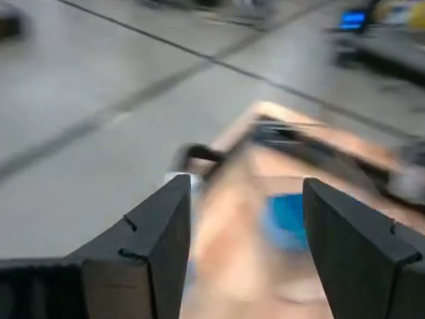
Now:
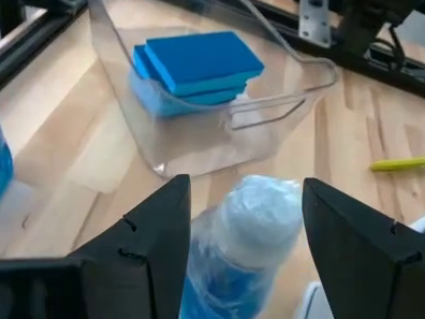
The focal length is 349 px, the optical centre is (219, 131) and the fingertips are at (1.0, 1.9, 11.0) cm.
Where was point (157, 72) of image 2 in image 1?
[285, 222]
